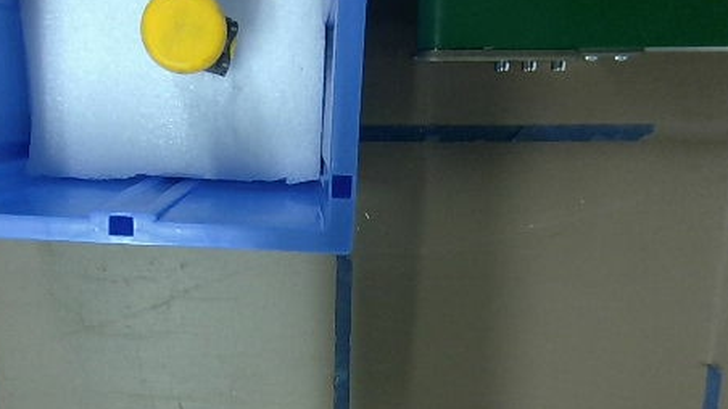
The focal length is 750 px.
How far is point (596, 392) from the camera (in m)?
0.501
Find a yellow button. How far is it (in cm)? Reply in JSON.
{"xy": [182, 20], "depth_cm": 33.6}
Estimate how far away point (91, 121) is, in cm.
43.1
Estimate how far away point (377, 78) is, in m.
0.453
